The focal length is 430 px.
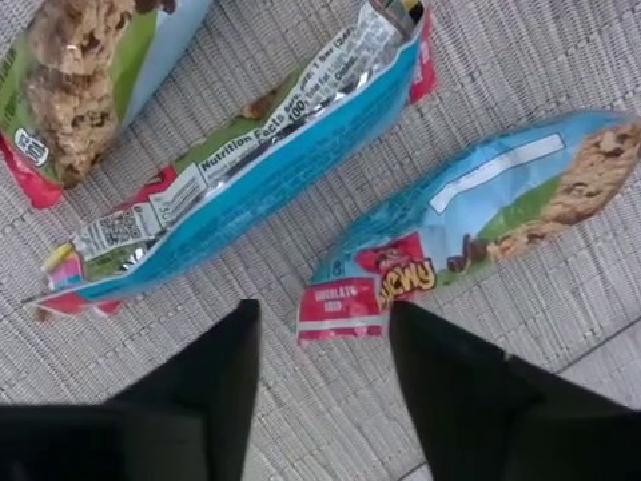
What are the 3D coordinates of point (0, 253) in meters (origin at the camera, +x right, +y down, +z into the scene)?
(-0.111, 0.004, 0.140)

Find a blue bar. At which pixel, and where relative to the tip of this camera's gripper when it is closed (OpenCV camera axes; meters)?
(258, 148), offset (-0.019, -0.044, 0.010)

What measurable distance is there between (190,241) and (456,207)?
86 millimetres

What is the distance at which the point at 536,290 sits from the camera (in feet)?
0.573

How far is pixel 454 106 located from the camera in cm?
15.3

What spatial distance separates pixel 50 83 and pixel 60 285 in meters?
0.058

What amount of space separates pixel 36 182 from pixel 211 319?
74 mm

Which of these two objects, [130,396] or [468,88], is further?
[468,88]

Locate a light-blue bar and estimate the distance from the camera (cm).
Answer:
(484, 201), 14.8 cm

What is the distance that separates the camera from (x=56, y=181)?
0.121 m

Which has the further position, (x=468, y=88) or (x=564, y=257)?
(x=564, y=257)

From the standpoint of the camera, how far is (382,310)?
5.70 inches

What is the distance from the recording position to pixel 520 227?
0.152 meters

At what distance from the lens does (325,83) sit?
126 millimetres

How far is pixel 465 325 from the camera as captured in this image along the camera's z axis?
17.4 cm

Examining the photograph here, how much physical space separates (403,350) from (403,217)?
60 millimetres

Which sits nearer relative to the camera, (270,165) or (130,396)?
(130,396)

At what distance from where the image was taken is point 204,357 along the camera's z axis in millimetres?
71

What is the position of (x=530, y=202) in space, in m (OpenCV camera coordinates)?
(0.069, -0.013, 0.149)
